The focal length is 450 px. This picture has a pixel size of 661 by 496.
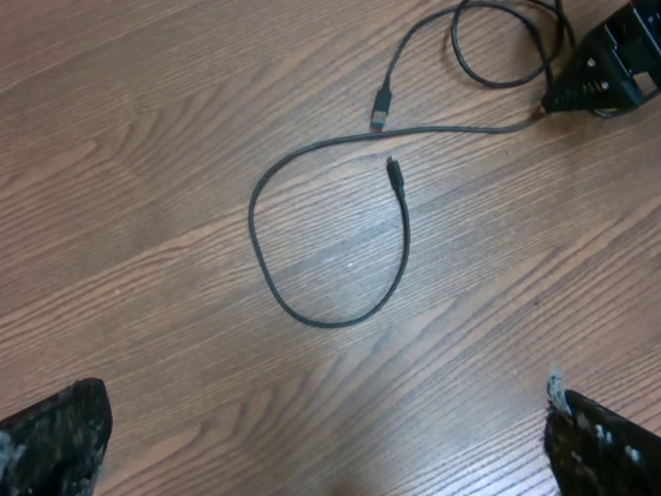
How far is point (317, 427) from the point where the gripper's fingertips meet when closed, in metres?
0.322

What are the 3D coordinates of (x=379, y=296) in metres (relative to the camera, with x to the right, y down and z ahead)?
(0.045, 0.045, 0.408)

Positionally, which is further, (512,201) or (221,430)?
(512,201)

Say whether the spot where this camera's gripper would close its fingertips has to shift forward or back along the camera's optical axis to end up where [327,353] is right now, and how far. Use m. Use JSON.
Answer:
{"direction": "forward", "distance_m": 0.306}

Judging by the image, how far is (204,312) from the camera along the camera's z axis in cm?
40.6

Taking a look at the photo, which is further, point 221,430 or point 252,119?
point 252,119

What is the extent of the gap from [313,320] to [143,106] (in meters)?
0.264

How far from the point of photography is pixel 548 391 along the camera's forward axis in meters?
0.396

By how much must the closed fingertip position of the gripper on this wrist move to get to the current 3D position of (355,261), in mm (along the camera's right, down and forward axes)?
(24, -22, 318)

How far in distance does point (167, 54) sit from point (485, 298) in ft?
1.271

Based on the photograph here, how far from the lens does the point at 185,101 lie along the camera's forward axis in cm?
43.6

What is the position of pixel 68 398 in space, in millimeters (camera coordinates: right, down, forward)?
(-48, 28, 82)

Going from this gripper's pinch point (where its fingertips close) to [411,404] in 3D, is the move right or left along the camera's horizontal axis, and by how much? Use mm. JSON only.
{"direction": "right", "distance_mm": 71}

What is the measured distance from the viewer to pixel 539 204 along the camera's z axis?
0.420 metres

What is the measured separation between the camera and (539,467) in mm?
387

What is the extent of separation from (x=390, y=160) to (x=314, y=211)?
8.7 centimetres

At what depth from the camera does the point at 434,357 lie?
400 mm

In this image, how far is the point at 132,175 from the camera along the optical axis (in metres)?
0.425

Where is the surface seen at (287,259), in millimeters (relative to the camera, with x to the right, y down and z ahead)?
(-40, 11, 413)

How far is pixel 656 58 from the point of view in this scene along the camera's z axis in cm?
31.9

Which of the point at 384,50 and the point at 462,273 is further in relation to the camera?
the point at 384,50

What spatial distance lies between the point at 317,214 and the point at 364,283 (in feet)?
0.254

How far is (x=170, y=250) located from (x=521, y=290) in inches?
12.82

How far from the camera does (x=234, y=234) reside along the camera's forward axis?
41.7 cm

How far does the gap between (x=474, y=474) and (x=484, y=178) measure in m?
0.267
